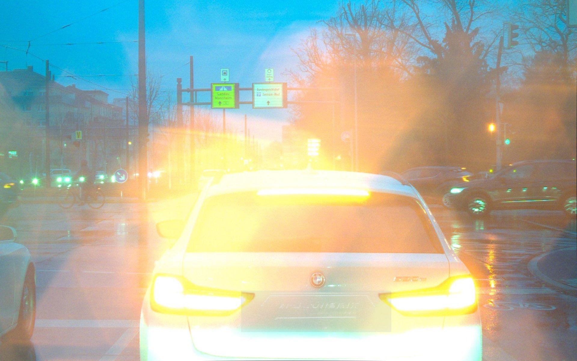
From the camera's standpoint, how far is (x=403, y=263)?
4940 mm

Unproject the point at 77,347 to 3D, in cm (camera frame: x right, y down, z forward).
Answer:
(-98, 79, 481)

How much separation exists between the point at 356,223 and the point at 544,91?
40.9 ft

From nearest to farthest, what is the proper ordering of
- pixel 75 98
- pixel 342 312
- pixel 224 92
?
pixel 342 312 < pixel 75 98 < pixel 224 92

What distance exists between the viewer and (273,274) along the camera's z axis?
486cm

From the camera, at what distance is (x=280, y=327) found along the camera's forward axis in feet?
15.9

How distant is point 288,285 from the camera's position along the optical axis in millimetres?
4869

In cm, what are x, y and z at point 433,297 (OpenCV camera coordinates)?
(70, 57, 490)

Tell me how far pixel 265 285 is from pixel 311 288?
0.72ft

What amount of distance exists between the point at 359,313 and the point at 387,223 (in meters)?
0.44

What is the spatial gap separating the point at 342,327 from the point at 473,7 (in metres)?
12.6

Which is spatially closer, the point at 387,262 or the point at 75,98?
the point at 387,262

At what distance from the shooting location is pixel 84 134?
159ft

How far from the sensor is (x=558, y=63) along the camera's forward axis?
1648 centimetres

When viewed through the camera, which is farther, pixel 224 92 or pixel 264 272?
pixel 224 92

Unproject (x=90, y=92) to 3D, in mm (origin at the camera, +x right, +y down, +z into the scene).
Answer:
(-9303, -3973, 48741)

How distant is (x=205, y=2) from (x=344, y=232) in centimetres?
6499

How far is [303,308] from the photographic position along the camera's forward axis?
16.1 ft

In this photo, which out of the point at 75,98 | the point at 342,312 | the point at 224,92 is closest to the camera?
the point at 342,312

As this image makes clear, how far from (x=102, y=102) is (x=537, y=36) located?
34765mm

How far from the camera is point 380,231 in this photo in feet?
16.1

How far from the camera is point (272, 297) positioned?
16.0 feet
